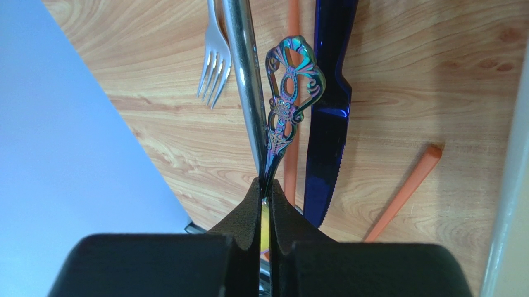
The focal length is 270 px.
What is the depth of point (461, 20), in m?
0.10
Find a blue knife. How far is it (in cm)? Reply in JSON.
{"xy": [342, 15], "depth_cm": 11.5}
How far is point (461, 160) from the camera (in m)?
0.13
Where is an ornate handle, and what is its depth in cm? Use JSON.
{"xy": [285, 110], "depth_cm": 12.1}
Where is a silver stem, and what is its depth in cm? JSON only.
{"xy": [237, 13], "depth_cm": 10.0}
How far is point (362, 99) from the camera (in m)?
0.14
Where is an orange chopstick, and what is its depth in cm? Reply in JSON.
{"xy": [432, 155], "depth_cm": 12.8}
